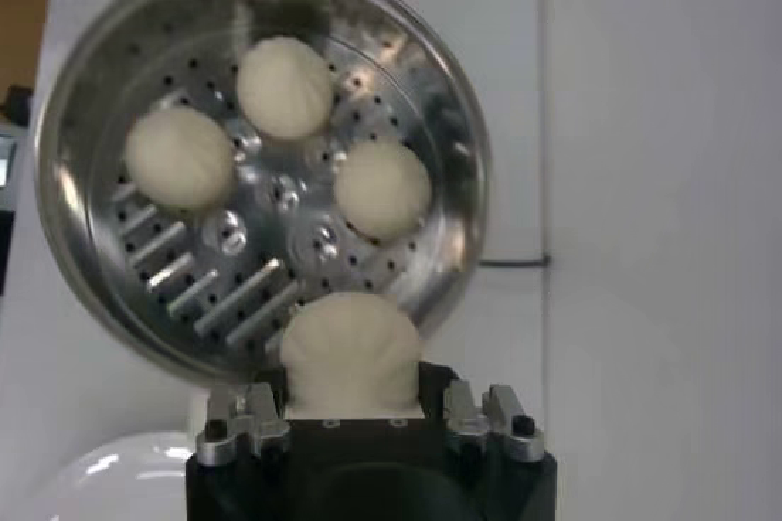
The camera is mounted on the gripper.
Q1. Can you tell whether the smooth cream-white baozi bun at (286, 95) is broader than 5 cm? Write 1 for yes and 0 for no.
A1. 1

